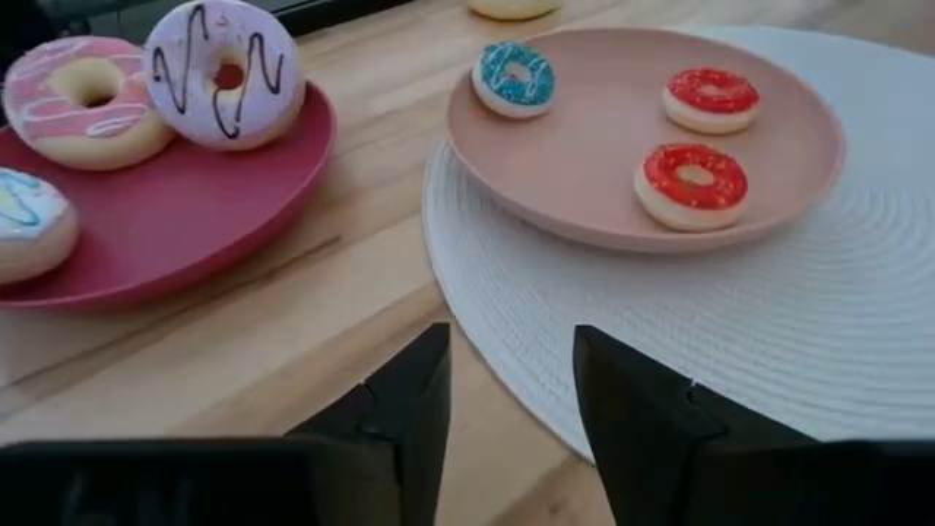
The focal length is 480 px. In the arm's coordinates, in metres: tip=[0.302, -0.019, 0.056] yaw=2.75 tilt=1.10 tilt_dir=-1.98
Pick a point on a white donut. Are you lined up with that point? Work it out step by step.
White donut: at (37, 211)
Where the gripper would land if lowered straight down: (497, 466)
Error right in the image: about -0.202 m
Error up in the image: about 0.099 m
Image right, in the arm's axes = (cos(yaw), sin(yaw)) = (cos(2.75), sin(2.75)) = (-0.924, 0.382)
Image up, in the arm's axes = (-sin(yaw), cos(yaw)) = (-0.382, -0.924)
Move = error right * image right + error up * image up = -0.202 * (-0.924, 0.382) + 0.099 * (-0.382, -0.924) = (0.149, -0.169) m
Target = tip + move = (0.302, -0.019) + (0.149, -0.169) = (0.451, -0.188) m
Length of the move = sqrt(0.149^2 + (-0.169)^2) = 0.225 m
Lined up (within 0.02 m)? 0.225 >= 0.02, so no
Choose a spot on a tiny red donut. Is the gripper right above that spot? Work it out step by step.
Tiny red donut: at (716, 89)
Where the gripper would land if lowered straight down: (497, 466)
Error right in the image: about 0.127 m
Error up in the image: about 0.192 m
Image right, in the arm's axes = (cos(yaw), sin(yaw)) = (cos(2.75), sin(2.75)) = (-0.924, 0.382)
Image up, in the arm's axes = (-sin(yaw), cos(yaw)) = (-0.382, -0.924)
Move = error right * image right + error up * image up = 0.127 * (-0.924, 0.382) + 0.192 * (-0.382, -0.924) = (-0.191, -0.129) m
Target = tip + move = (0.302, -0.019) + (-0.191, -0.129) = (0.111, -0.148) m
Length of the move = sqrt((-0.191)^2 + (-0.129)^2) = 0.230 m
Lined up (within 0.02 m)? 0.230 >= 0.02, so no
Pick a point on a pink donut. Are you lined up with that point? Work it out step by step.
Pink donut: at (215, 34)
Where the gripper would land if lowered straight down: (497, 466)
Error right in the image: about -0.150 m
Error up in the image: about 0.206 m
Image right, in the arm's axes = (cos(yaw), sin(yaw)) = (cos(2.75), sin(2.75)) = (-0.924, 0.382)
Image up, in the arm's axes = (-sin(yaw), cos(yaw)) = (-0.382, -0.924)
Move = error right * image right + error up * image up = -0.150 * (-0.924, 0.382) + 0.206 * (-0.382, -0.924) = (0.060, -0.248) m
Target = tip + move = (0.302, -0.019) + (0.060, -0.248) = (0.362, -0.267) m
Length of the move = sqrt(0.060^2 + (-0.248)^2) = 0.255 m
Lined up (within 0.02 m)? 0.255 >= 0.02, so no
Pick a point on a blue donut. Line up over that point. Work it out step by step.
Blue donut: at (528, 92)
Where the gripper would land if lowered straight down: (497, 466)
Error right in the image: about 0.023 m
Error up in the image: about 0.194 m
Image right, in the arm's axes = (cos(yaw), sin(yaw)) = (cos(2.75), sin(2.75)) = (-0.924, 0.382)
Image up, in the arm's axes = (-sin(yaw), cos(yaw)) = (-0.382, -0.924)
Move = error right * image right + error up * image up = 0.023 * (-0.924, 0.382) + 0.194 * (-0.382, -0.924) = (-0.095, -0.170) m
Target = tip + move = (0.302, -0.019) + (-0.095, -0.170) = (0.207, -0.189) m
Length of the move = sqrt((-0.095)^2 + (-0.170)^2) = 0.195 m
Lined up before moving (within 0.02 m)? 0.195 >= 0.02, so no
